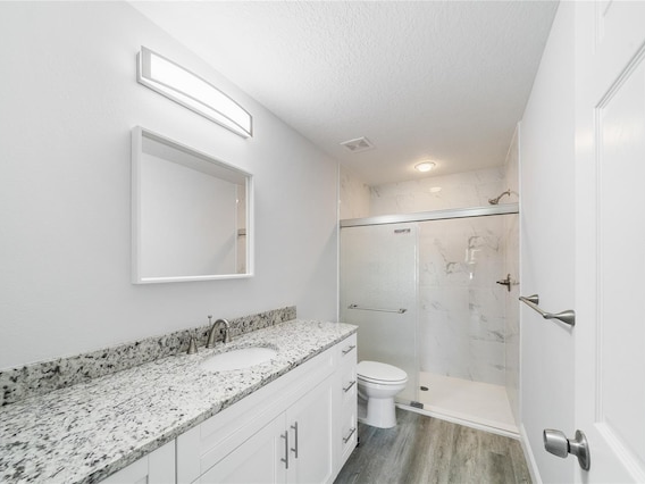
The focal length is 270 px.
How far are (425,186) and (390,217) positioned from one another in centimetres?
100

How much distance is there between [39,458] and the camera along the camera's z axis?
0.60 metres

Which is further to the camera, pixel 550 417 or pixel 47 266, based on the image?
pixel 550 417

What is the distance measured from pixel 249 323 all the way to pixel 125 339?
658mm

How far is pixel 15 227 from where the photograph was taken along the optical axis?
0.85 meters

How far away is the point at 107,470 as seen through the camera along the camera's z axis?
1.94 feet

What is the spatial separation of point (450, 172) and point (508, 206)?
1.09 metres

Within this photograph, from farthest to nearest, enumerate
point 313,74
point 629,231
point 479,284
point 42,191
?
point 479,284
point 313,74
point 42,191
point 629,231

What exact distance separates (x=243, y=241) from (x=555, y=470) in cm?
189

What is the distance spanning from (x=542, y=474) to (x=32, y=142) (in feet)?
8.78

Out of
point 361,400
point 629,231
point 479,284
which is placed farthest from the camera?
point 479,284

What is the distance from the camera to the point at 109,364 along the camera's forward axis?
1036 millimetres

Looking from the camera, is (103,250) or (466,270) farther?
(466,270)

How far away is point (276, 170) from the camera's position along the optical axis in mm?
1957

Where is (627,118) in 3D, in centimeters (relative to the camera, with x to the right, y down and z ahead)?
(50, -20, 44)

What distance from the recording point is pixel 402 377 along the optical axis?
7.10 ft

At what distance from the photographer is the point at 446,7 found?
1119 mm

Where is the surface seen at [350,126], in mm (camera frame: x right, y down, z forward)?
(211, -879, 2073)

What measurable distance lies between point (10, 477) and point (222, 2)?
157 cm

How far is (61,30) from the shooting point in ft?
3.13

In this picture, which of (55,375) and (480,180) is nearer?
(55,375)

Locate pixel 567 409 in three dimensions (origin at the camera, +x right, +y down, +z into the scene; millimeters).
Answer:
(930, 637, 1033)

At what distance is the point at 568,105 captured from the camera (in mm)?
1012
